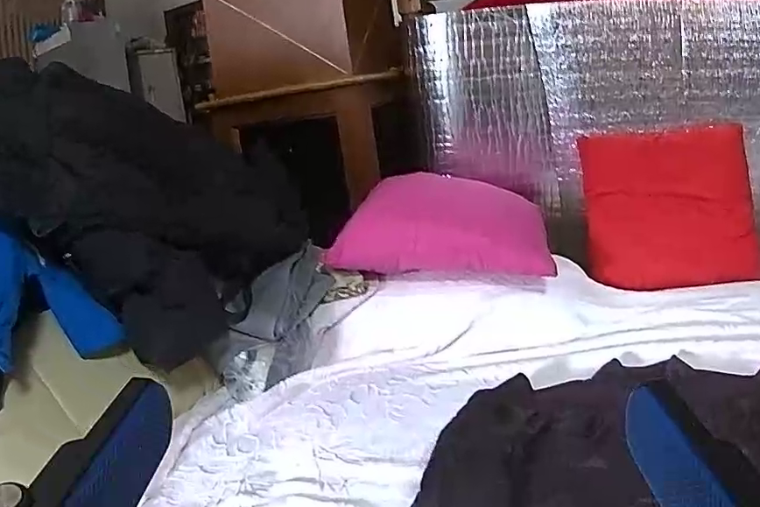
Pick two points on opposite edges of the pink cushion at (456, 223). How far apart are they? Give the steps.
Physical size: about 35.9 cm
Edges: (347, 221), (543, 225)
Size in the image = sqrt((543 - 347)^2 + (225 - 221)^2) = 196 px
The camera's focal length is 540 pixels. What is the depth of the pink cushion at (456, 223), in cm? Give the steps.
Distance = focal length * physical size / size in the image = 540 * 35.9 / 196 = 98.9 cm
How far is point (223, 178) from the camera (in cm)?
87.3
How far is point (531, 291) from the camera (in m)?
0.898
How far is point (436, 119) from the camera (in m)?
1.323
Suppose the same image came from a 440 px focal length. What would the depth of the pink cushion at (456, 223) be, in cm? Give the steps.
Distance = focal length * physical size / size in the image = 440 * 35.9 / 196 = 80.6 cm
